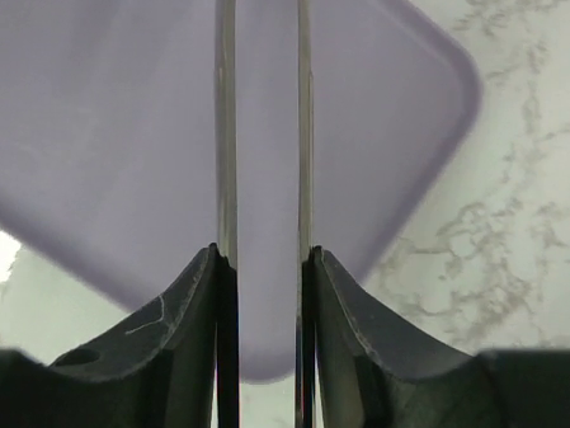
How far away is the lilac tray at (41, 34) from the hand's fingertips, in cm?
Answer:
18.3 centimetres
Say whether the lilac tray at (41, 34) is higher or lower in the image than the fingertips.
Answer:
higher
